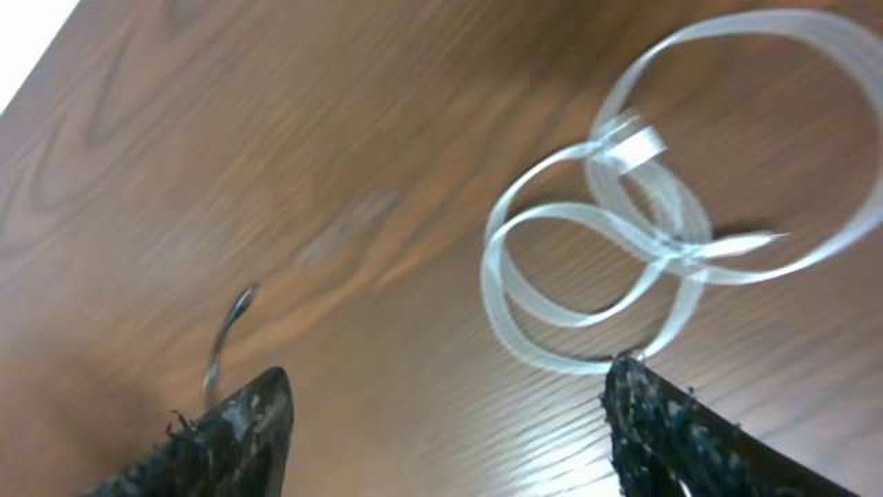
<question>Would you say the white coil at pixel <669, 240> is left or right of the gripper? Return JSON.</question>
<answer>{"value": "right"}</answer>
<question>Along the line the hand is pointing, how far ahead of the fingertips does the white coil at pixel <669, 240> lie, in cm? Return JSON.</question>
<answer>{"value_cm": 12.4}</answer>
